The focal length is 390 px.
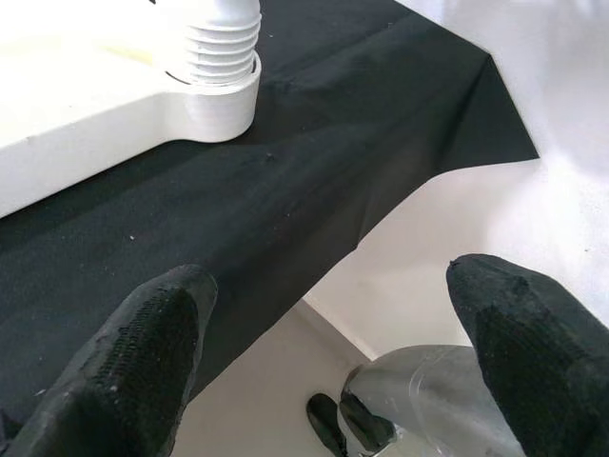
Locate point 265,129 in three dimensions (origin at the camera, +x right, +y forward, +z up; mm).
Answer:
(-29, 271, 71)

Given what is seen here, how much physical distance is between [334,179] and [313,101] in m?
0.074

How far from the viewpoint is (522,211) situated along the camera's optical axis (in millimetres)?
432

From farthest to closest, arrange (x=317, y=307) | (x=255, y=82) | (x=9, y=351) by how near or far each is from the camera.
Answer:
1. (x=317, y=307)
2. (x=255, y=82)
3. (x=9, y=351)

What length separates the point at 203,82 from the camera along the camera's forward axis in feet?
0.708

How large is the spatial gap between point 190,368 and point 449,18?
1.336ft

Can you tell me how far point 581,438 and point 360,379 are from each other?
43.5cm

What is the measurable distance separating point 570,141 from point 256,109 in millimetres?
296

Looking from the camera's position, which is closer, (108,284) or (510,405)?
(510,405)

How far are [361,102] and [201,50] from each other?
0.490 ft

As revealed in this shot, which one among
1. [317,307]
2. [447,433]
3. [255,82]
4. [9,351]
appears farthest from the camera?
[317,307]

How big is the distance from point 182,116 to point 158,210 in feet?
0.194

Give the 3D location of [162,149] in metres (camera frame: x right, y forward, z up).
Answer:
(-0.092, 0.243, 0.050)

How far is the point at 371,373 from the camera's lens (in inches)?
17.85

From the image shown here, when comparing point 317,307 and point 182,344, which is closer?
point 182,344

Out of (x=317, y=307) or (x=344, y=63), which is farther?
(x=317, y=307)

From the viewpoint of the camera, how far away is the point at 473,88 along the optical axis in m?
0.381

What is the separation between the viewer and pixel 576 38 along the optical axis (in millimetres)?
317

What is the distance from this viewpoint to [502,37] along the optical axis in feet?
1.151

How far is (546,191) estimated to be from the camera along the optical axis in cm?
40.2

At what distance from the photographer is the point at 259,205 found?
231mm

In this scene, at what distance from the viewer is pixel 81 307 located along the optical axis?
17.9 cm

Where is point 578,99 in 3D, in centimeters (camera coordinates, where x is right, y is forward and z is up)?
(23.9, 33.9, 11.6)
